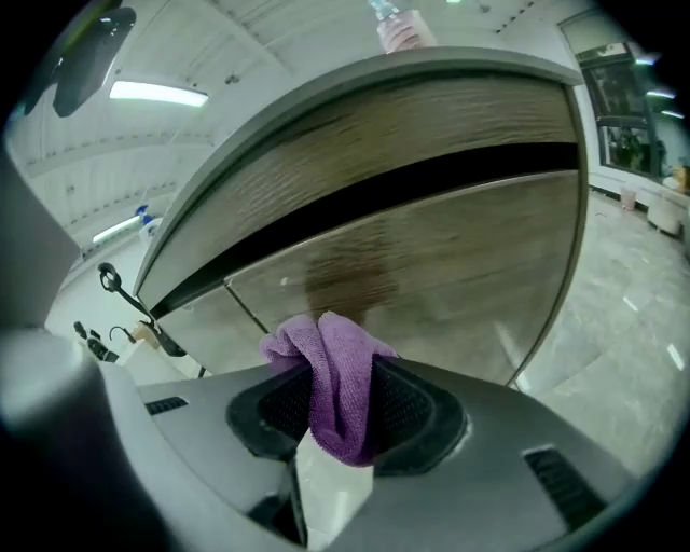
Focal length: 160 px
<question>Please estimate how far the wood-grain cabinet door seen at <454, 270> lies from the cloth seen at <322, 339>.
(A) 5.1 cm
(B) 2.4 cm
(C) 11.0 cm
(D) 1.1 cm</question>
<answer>C</answer>
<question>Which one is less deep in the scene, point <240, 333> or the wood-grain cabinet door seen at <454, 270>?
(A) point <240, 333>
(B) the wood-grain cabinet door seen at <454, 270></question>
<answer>B</answer>
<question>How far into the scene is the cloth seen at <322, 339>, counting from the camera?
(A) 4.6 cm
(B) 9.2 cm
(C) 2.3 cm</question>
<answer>B</answer>
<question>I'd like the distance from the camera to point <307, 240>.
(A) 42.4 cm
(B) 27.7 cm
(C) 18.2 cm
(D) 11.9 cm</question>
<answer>D</answer>
